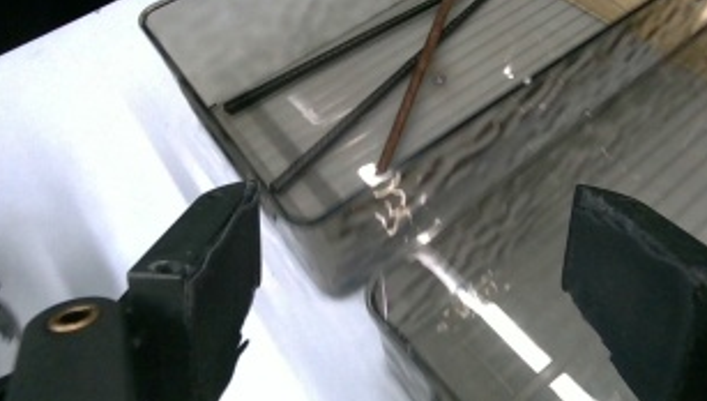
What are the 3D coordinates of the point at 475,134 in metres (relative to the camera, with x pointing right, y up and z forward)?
(0.047, 0.025, 0.191)

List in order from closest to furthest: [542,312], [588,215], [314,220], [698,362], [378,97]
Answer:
[698,362]
[588,215]
[314,220]
[542,312]
[378,97]

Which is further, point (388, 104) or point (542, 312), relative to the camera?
point (388, 104)

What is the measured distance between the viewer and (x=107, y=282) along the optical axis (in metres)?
0.26

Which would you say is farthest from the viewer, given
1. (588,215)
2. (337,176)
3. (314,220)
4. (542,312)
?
(337,176)

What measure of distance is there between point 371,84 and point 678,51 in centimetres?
16.0

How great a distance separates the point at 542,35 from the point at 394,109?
0.11m

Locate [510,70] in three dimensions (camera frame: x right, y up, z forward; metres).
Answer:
(0.094, 0.078, 0.295)

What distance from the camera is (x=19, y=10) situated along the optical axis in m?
0.41

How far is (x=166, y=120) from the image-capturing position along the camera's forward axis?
0.31 meters

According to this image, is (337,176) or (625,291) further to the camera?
(337,176)

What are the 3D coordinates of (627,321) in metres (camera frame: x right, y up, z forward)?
(0.044, -0.019, 0.080)

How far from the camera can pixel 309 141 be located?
0.29 m

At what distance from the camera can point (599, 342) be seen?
8.35 inches

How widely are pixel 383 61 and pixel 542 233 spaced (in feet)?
0.47

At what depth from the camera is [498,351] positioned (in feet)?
0.71

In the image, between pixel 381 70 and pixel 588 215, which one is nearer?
pixel 588 215

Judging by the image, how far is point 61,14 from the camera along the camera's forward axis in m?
0.43

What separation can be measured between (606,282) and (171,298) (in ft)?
0.23

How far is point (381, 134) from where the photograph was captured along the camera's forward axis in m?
0.28

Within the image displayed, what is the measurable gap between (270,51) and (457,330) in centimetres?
19.6

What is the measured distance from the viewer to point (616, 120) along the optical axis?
221 mm

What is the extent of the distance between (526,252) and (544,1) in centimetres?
18.4
